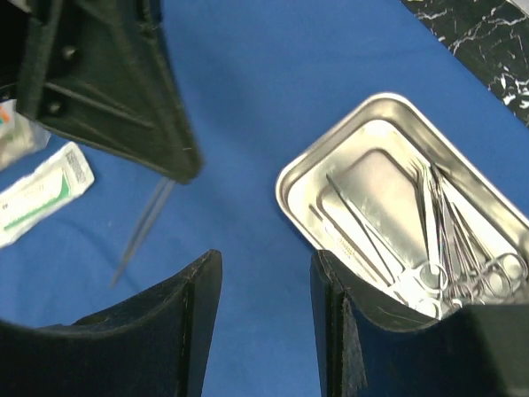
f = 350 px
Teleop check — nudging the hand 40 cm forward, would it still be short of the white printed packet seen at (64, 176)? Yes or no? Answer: no
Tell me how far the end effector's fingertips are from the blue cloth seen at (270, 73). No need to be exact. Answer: approx. 29 cm
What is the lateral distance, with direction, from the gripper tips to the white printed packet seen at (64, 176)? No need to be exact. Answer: 23 cm left
